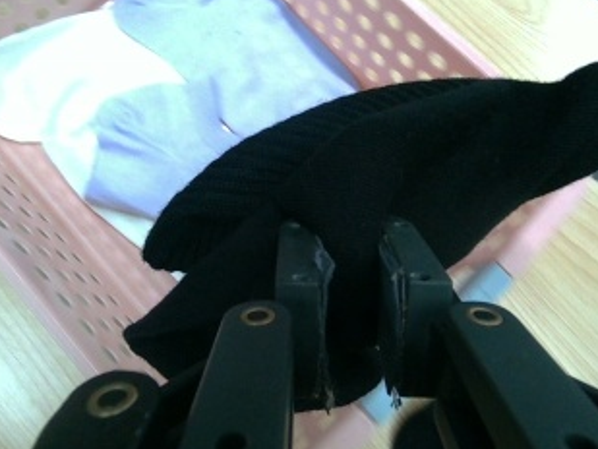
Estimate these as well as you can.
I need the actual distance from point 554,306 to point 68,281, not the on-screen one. approximately 266 millimetres
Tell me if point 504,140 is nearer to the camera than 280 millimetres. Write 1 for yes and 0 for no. 1
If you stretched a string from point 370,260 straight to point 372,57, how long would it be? approximately 183 millimetres
